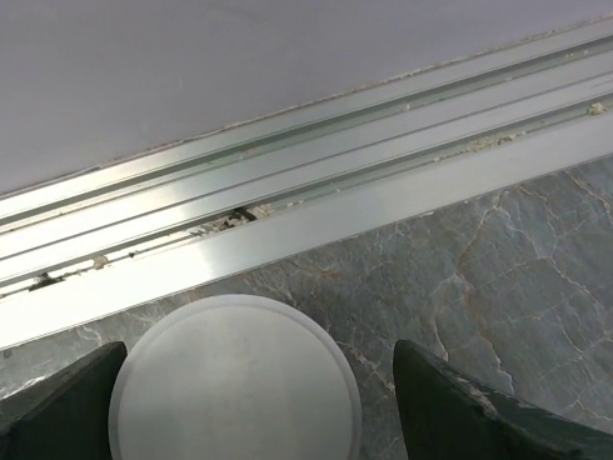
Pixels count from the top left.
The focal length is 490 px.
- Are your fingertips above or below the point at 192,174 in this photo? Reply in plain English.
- In the photo, the fingertips are below the point at 192,174.
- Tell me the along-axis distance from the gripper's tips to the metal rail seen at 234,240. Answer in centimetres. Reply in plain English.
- Depth-wise, along the approach, the metal rail seen at 234,240 lies in front of the fingers by 7.5 cm.
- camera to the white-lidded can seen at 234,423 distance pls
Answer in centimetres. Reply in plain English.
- The white-lidded can seen at 234,423 appears at a camera distance of 12.4 cm.
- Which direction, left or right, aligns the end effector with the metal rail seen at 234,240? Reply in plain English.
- With respect to the fingers, the metal rail seen at 234,240 is located on the left.
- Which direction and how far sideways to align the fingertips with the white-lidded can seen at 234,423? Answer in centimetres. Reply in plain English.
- To line the gripper up with the white-lidded can seen at 234,423, it needs to move 0.6 cm to the left.
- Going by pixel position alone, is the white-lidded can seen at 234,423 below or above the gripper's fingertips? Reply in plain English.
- The white-lidded can seen at 234,423 appears below the gripper's fingertips in the frame.
